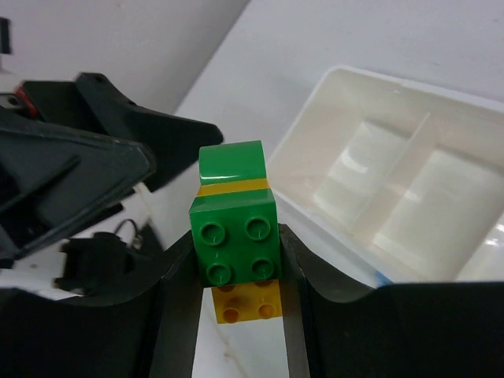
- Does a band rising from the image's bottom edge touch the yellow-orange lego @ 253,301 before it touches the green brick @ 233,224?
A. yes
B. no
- A.
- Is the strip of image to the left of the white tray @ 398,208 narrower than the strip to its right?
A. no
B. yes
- A.
